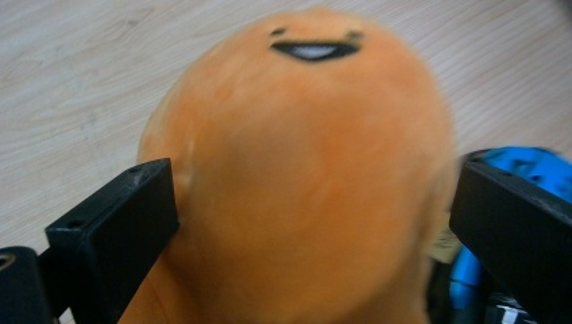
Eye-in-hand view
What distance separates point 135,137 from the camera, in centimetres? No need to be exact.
20 centimetres
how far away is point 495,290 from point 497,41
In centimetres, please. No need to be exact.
17 centimetres
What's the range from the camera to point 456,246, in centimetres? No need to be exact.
13 centimetres
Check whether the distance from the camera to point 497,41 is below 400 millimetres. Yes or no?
yes
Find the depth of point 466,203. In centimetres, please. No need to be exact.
8 centimetres
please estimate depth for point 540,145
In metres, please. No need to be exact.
0.17 metres
